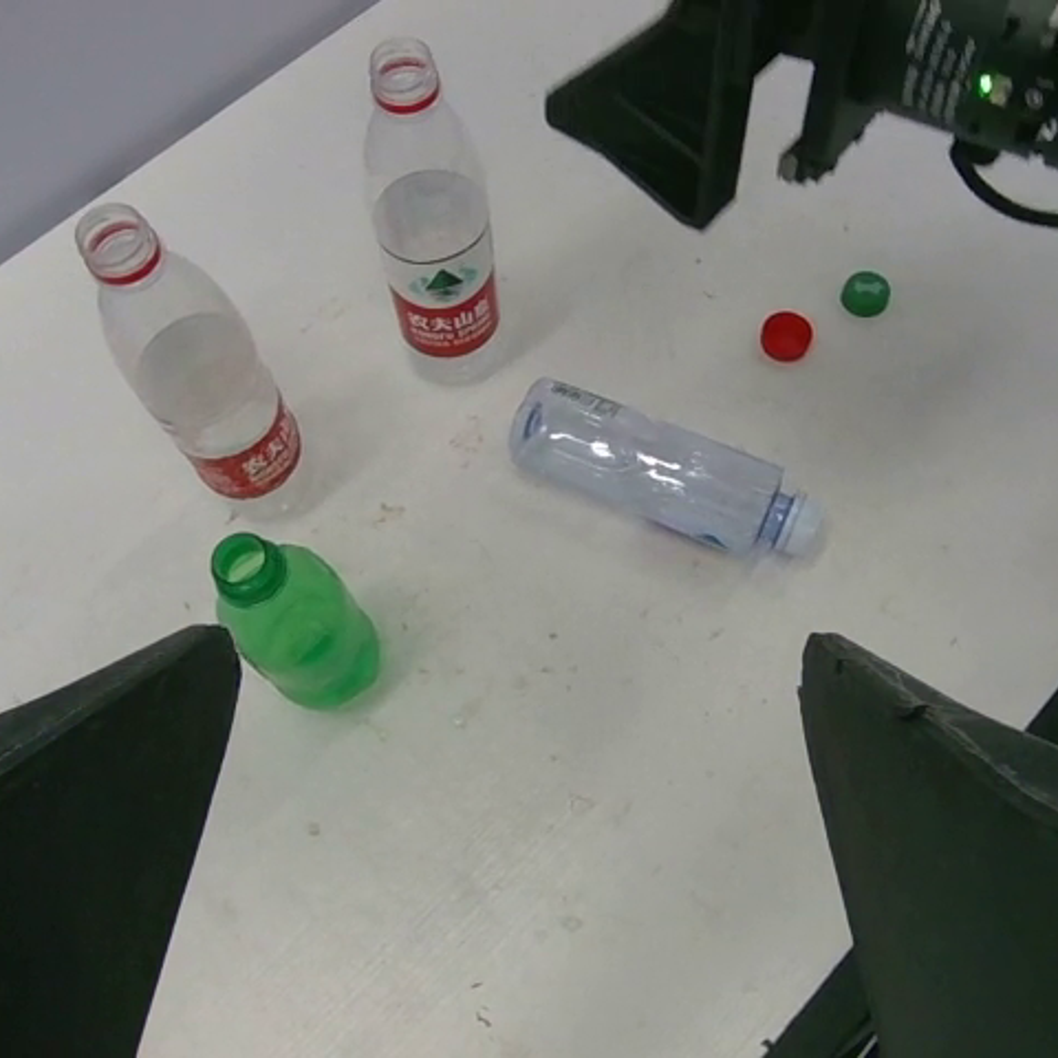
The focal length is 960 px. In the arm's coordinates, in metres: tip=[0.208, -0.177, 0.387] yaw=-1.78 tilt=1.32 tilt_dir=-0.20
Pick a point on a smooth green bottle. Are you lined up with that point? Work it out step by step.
Smooth green bottle: pixel (289, 616)
Going straight down, the gripper lands at: (560, 882)
Gap right in the picture ≈ -0.119 m
Gap up in the picture ≈ 0.098 m
Picture right, in the arm's axes = (cos(yaw), sin(yaw)) = (cos(-1.78), sin(-1.78)) = (-0.208, -0.978)
Picture up, in the arm's axes = (-sin(yaw), cos(yaw)) = (0.978, -0.208)
Move = gap right × picture right + gap up × picture up = -0.119 × (-0.208, -0.978) + 0.098 × (0.978, -0.208) = (0.121, 0.096) m
Goal = tip + move = (0.208, -0.177) + (0.121, 0.096) = (0.329, -0.081) m
Distance to move = √(0.121² + 0.096²) = 0.154 m
Lined up (within 0.02 m)? 0.154 ≥ 0.02, so no
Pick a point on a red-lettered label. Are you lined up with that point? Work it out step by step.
Red-lettered label: pixel (245, 474)
Going straight down, the gripper lands at: (560, 882)
Gap right in the picture ≈ -0.171 m
Gap up in the picture ≈ 0.201 m
Picture right, in the arm's axes = (cos(yaw), sin(yaw)) = (cos(-1.78), sin(-1.78)) = (-0.208, -0.978)
Picture up, in the arm's axes = (-sin(yaw), cos(yaw)) = (0.978, -0.208)
Move = gap right × picture right + gap up × picture up = -0.171 × (-0.208, -0.978) + 0.201 × (0.978, -0.208) = (0.232, 0.125) m
Goal = tip + move = (0.208, -0.177) + (0.232, 0.125) = (0.440, -0.052) m
Distance to move = √(0.232² + 0.125²) = 0.264 m
Lined up (within 0.02 m)? 0.264 ≥ 0.02, so no
